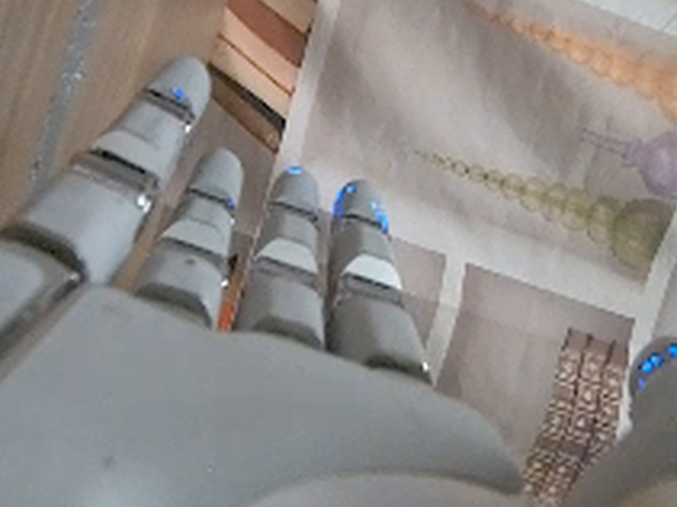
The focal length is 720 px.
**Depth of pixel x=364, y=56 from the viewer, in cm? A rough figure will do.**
53 cm

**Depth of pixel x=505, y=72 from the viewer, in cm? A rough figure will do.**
53 cm

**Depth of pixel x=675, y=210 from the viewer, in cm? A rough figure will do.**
55 cm

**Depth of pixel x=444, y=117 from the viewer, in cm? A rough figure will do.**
54 cm

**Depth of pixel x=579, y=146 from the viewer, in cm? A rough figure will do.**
54 cm

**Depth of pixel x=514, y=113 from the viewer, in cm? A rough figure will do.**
54 cm

